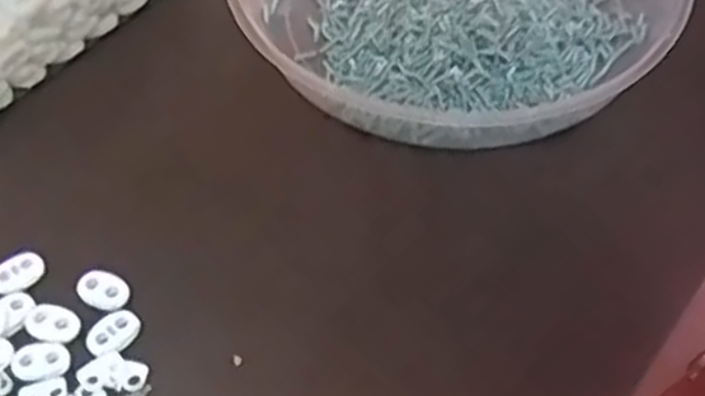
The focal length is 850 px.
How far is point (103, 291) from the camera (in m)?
0.362
